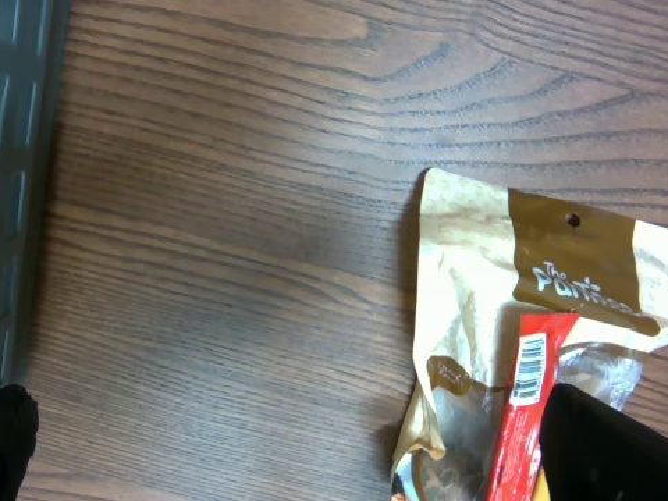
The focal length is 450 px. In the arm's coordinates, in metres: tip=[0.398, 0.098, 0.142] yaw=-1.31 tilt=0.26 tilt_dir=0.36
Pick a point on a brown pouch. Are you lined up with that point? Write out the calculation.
Brown pouch: pixel (525, 252)
Where the gripper would land: (285, 259)
Gap right in the image ≈ 0.113 m
Gap up in the image ≈ 0.010 m
Image right, in the arm's axes = (cos(yaw), sin(yaw)) = (cos(-1.31), sin(-1.31)) = (0.258, -0.966)
Image up, in the arm's axes = (-sin(yaw), cos(yaw)) = (0.966, 0.258)
Move = gap right * image right + gap up * image up = 0.113 * (0.258, -0.966) + 0.010 * (0.966, 0.258) = (0.039, -0.107) m
New position = tip + move = (0.398, 0.098) + (0.039, -0.107) = (0.437, -0.009) m
Distance to move = sqrt(0.039^2 + (-0.107)^2) = 0.114 m
Lined up (within 0.02 m)? 0.114 >= 0.02, so no
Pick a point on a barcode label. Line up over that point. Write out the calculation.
Barcode label: pixel (532, 347)
Where the gripper would land: (285, 259)
Gap right in the image ≈ 0.110 m
Gap up in the image ≈ -0.027 m
Image right, in the arm's axes = (cos(yaw), sin(yaw)) = (cos(-1.31), sin(-1.31)) = (0.258, -0.966)
Image up, in the arm's axes = (-sin(yaw), cos(yaw)) = (0.966, 0.258)
Move = gap right * image right + gap up * image up = 0.110 * (0.258, -0.966) + (-0.027) * (0.966, 0.258) = (0.002, -0.113) m
New position = tip + move = (0.398, 0.098) + (0.002, -0.113) = (0.400, -0.015) m
Distance to move = sqrt(0.002^2 + (-0.113)^2) = 0.113 m
Lined up already (within 0.02 m)? 0.113 >= 0.02, so no
